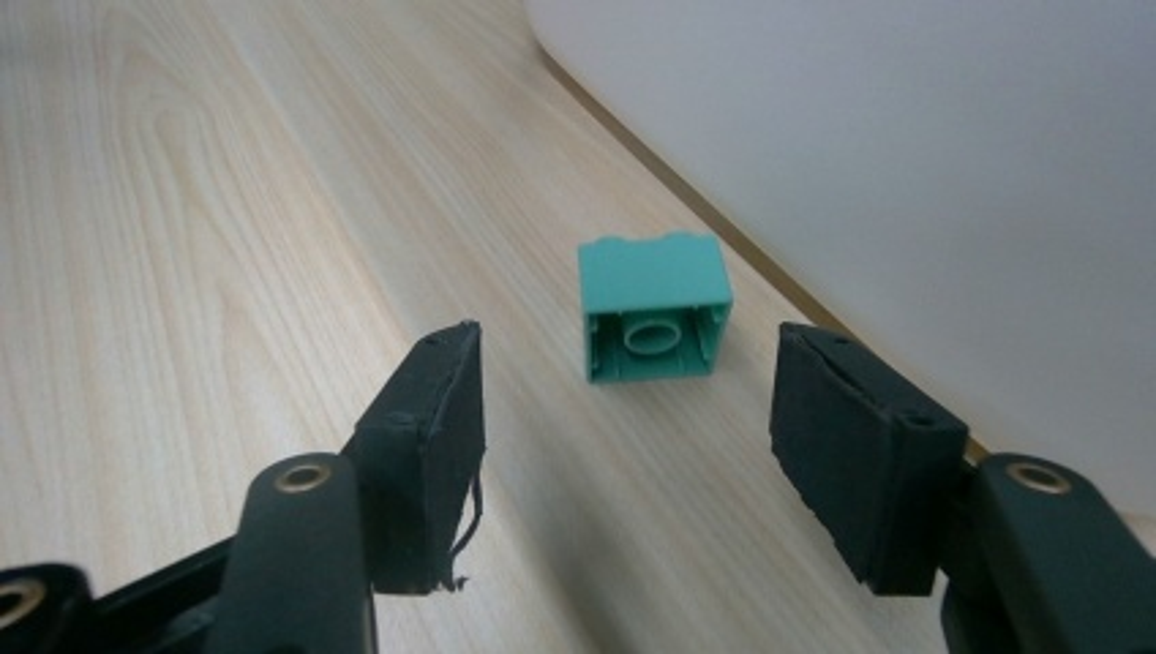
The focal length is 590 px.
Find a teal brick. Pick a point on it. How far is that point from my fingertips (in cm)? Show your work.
Where the fingertips would meet: at (623, 361), depth ≈ 11.2 cm
Teal brick: at (652, 309), depth ≈ 12.4 cm
Forward = object depth - fingertip depth = 12.4 - 11.2 = 1.2 cm
Right of the fingertips ≈ 0.7 cm
Down from the fingertips ≈ -1.0 cm
Straight-line distance = √(forward² + right² + down²) = √(1.2² + 0.7² + (-1.0)²) = 1.7 cm
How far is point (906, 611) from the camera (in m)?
0.116
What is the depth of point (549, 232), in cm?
17.8
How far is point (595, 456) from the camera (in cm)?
13.9
